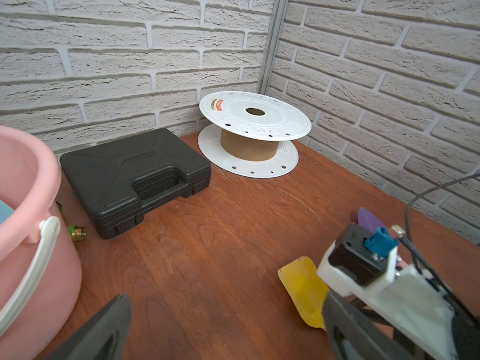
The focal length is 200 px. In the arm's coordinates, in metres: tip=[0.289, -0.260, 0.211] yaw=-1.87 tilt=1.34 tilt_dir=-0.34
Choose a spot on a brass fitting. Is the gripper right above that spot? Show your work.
Brass fitting: at (78, 233)
Where the gripper would land: below the image
Error right in the image ≈ -0.207 m
Error up in the image ≈ 0.156 m
Image right, in the arm's axes = (cos(yaw), sin(yaw)) = (cos(-1.87), sin(-1.87)) = (-0.295, -0.956)
Image up, in the arm's axes = (-sin(yaw), cos(yaw)) = (0.956, -0.295)
Move = error right · image right + error up · image up = -0.207 · (-0.295, -0.956) + 0.156 · (0.956, -0.295) = (0.210, 0.152) m
Goal = tip + move = (0.289, -0.260) + (0.210, 0.152) = (0.499, -0.108) m
Length of the move = √(0.210² + 0.152²) = 0.259 m
Lined up (within 0.02 m)? 0.259 ≥ 0.02, so no
